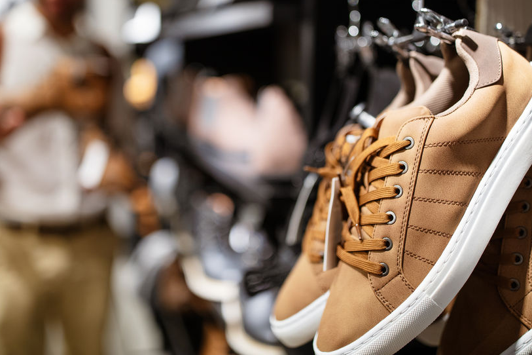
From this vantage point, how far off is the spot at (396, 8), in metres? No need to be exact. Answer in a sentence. Seen from the camera, the spot at (396, 8) lies at a depth of 0.89 metres.
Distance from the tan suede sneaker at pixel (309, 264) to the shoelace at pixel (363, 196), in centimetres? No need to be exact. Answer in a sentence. Measured in 3D, the distance from the shoelace at pixel (363, 196) to the tan suede sneaker at pixel (309, 264) is 9 centimetres.
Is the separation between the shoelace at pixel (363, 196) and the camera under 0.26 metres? no
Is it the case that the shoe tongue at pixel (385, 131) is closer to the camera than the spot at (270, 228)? yes
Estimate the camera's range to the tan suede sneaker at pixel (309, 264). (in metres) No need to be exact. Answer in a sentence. Measured from the camera, the tan suede sneaker at pixel (309, 264) is 0.68 metres away.
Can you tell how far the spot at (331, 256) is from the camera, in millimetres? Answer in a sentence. The z-distance from the camera to the spot at (331, 256) is 642 millimetres.
